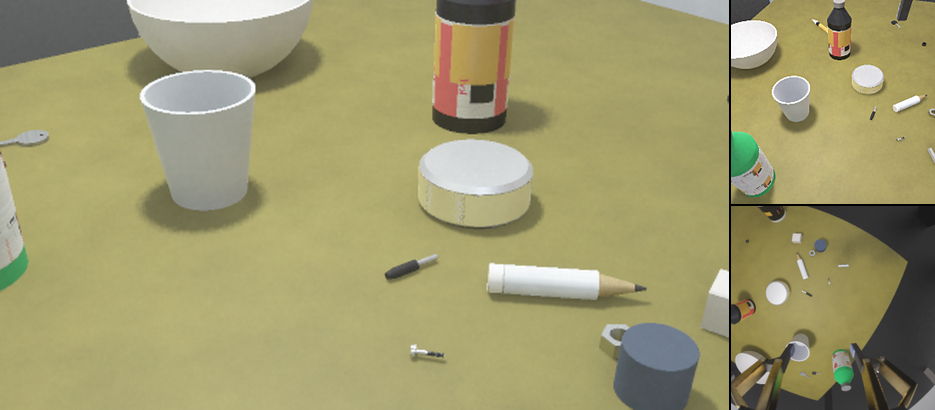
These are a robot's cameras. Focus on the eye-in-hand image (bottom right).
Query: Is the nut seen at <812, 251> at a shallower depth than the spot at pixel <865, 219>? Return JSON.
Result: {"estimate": true}
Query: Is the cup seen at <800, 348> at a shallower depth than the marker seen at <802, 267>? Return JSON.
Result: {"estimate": false}
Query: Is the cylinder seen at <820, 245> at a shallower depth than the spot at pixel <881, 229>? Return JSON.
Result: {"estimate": true}
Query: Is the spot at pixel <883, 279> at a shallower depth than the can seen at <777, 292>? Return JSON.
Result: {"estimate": false}
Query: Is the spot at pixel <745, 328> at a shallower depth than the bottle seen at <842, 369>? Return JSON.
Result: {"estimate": false}
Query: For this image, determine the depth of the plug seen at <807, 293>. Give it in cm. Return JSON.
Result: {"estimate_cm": 40.1}
